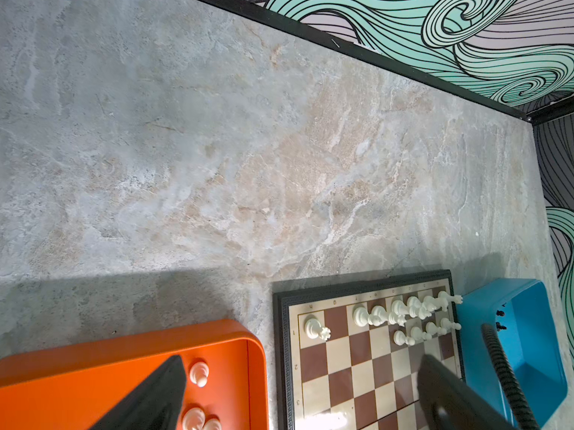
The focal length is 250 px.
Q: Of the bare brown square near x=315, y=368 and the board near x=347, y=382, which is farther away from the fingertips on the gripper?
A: board
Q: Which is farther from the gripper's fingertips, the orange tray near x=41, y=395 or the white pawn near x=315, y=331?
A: orange tray
